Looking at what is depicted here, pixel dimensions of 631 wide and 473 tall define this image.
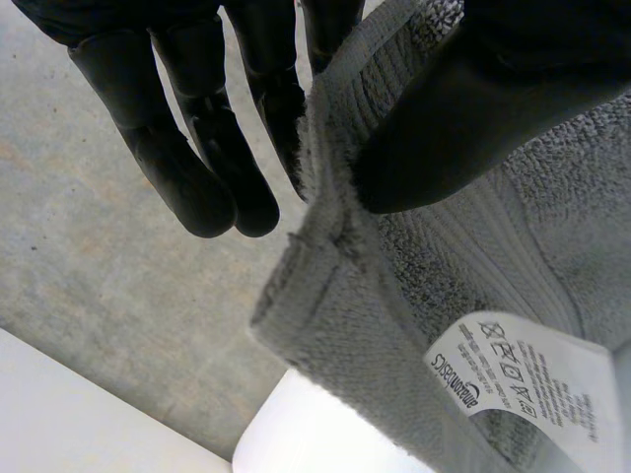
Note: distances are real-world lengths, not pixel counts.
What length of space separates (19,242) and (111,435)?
1.075 ft

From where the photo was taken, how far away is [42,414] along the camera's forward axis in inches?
19.98

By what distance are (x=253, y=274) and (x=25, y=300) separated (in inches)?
14.24

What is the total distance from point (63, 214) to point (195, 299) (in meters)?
0.251

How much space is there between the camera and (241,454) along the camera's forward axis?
66.1 cm

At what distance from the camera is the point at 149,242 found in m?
0.658

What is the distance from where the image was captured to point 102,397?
2.016 feet

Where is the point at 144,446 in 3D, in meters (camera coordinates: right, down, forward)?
(-0.257, 0.310, 0.573)

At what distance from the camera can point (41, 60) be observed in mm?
602

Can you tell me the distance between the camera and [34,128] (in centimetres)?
60.0

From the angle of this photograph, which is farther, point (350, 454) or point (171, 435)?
point (171, 435)

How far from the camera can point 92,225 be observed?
630mm

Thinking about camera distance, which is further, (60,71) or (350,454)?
(60,71)

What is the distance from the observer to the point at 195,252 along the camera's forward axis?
26.85 inches

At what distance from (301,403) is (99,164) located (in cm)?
50.9

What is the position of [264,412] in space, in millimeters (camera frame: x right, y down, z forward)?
(-93, 311, 694)
